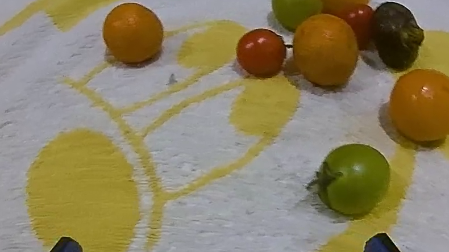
With the gripper opened to 0.06 m, will the orange fruit near column 133, row 30 fit between the fingers?
A) No
B) Yes
B)
the orange fruit near column 133, row 30 vs the green tomato near column 354, row 176, which is further away
A) the green tomato
B) the orange fruit
B)
